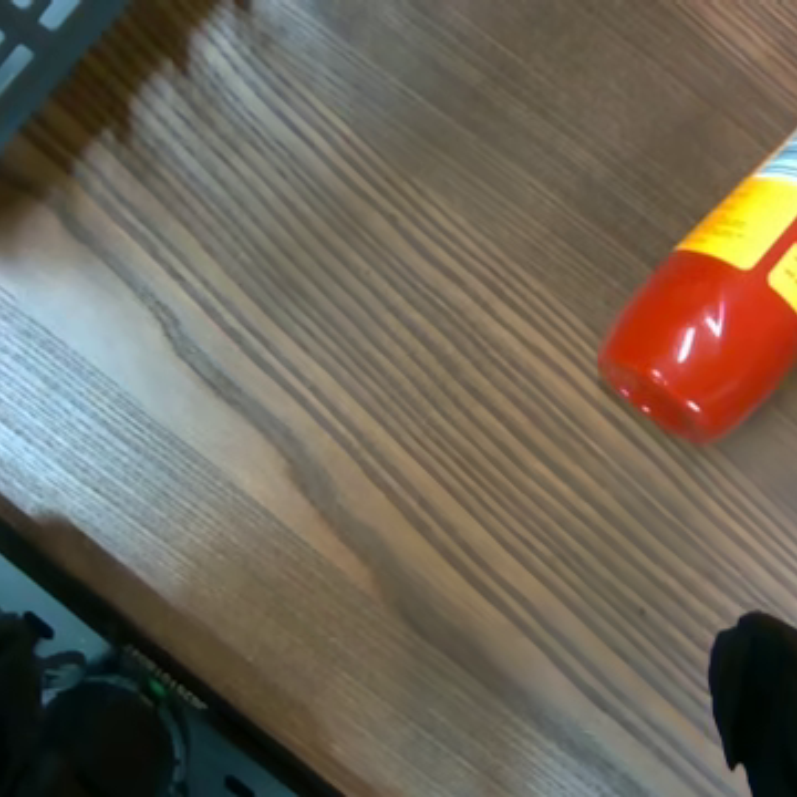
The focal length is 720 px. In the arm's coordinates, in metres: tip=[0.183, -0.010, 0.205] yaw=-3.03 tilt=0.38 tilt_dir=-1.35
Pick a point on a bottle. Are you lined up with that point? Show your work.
Bottle: pixel (718, 324)
Where the gripper would land: (406, 436)
Offset right in the image ≈ 0.110 m
Offset up in the image ≈ 0.049 m
Image right, in the arm's axes = (cos(yaw), sin(yaw)) = (cos(-3.03), sin(-3.03)) = (-0.994, -0.111)
Image up, in the arm's axes = (-sin(yaw), cos(yaw)) = (0.111, -0.994)
Move = offset right · image right + offset up · image up = 0.110 · (-0.994, -0.111) + 0.049 · (0.111, -0.994) = (-0.104, -0.061) m
Goal = tip + move = (0.183, -0.010) + (-0.104, -0.061) = (0.079, -0.071) m
Distance to move = √((-0.104)² + (-0.061)²) = 0.121 m
Lined up (within 0.02 m)? 0.121 ≥ 0.02, so no
